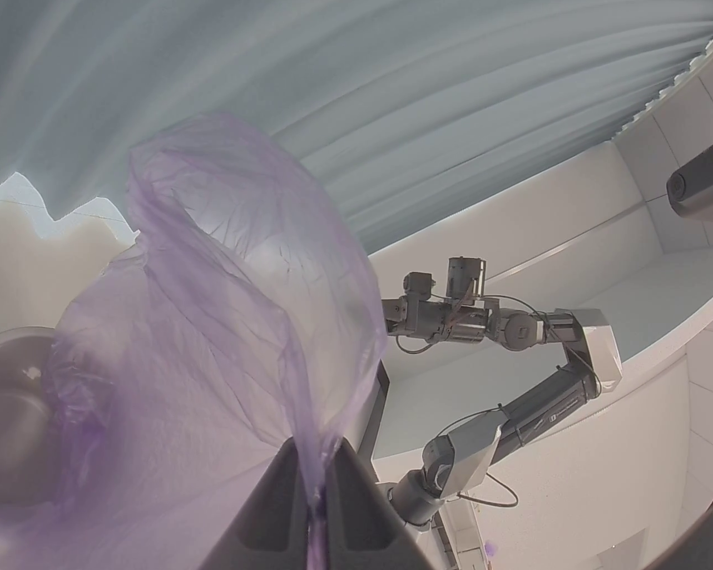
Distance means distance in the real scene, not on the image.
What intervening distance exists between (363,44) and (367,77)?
6.4cm

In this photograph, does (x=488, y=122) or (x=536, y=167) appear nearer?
(x=488, y=122)

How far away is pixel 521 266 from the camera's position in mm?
2034

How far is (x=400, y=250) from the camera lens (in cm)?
216.4

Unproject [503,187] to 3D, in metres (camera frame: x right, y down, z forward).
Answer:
(1.019, -0.660, 1.836)

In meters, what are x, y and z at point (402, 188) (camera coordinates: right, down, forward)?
(0.202, -0.403, 1.186)

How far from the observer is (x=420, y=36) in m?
0.438

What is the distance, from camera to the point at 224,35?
0.276m

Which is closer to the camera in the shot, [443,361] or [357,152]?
[357,152]

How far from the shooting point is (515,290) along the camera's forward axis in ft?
6.765

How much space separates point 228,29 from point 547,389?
0.663 m

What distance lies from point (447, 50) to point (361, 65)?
0.195 meters

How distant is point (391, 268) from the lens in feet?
7.198

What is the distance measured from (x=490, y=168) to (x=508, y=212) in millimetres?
800

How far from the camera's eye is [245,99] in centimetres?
45.5

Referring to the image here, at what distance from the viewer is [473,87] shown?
636 mm

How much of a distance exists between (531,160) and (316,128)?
144.6cm

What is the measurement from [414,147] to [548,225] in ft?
5.438

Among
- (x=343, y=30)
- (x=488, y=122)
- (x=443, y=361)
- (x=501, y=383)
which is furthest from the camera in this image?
(x=443, y=361)

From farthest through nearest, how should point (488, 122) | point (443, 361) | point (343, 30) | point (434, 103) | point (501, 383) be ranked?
1. point (443, 361)
2. point (501, 383)
3. point (488, 122)
4. point (434, 103)
5. point (343, 30)

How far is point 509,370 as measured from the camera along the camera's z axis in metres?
1.654

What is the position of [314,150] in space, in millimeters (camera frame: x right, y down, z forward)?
(-96, -333, 665)

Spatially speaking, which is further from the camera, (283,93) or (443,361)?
(443,361)
